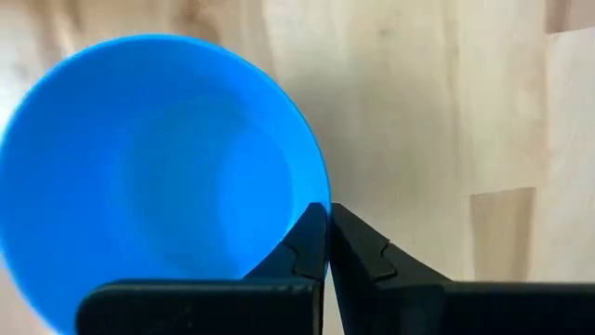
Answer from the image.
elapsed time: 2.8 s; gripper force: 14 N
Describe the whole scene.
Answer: A blue bowl sits on a light wooden surface, seen from above. The black fingers of a gripper come in from the bottom and are at the bowl's right rim.
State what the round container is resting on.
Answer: The round container is resting on a wooden surface.
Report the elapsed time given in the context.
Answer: The elapsed time is 2.8 s.
At what distance from the camera does the point at (106, 28) appear? Measure in inches.
Answer: 5.3in
Depth of the blue bowl seen at (159, 177) from the viewer? Measure in inches.
Answer: 5.6in
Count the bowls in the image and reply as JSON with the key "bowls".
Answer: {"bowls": 1}
Now find how far the blue bowl seen at (159, 177) is from the point at (47, 229). Measure in inches.
Answer: 1.8in
